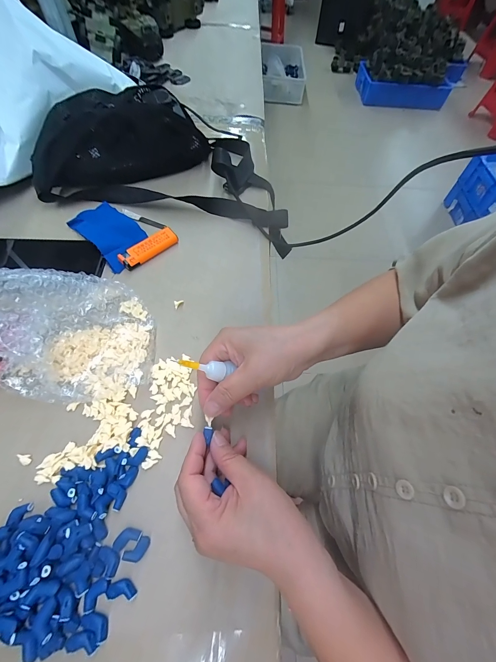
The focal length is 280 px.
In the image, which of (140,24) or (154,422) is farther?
(140,24)

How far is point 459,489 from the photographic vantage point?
0.166m

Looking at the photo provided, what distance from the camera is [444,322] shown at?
210 mm

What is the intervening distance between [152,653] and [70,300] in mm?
291

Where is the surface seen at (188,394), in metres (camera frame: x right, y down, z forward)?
(-0.061, 0.065, 0.287)

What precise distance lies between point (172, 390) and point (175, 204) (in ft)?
0.968

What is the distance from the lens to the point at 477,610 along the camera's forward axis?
14.5cm

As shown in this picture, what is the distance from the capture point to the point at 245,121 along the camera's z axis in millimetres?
587

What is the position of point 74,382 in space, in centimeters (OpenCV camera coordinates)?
(-17.4, 5.2, 28.2)

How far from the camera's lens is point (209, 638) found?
0.206 metres

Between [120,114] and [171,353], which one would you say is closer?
[171,353]

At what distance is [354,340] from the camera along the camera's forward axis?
0.956ft

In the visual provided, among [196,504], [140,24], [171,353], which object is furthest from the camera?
[140,24]

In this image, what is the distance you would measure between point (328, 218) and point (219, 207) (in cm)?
165.0

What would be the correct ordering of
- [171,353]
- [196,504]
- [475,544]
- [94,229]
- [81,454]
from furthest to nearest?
[94,229] > [171,353] > [81,454] > [196,504] > [475,544]

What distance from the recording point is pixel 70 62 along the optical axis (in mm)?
432

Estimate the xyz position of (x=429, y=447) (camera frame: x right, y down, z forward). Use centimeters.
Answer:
(12.0, 7.7, 18.7)

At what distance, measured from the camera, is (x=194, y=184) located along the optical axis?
1.581 feet

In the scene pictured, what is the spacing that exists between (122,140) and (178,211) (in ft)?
0.408

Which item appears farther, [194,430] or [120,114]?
[120,114]

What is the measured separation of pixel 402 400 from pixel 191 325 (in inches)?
8.97

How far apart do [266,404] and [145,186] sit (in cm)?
39.6

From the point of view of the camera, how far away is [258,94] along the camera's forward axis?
0.895m
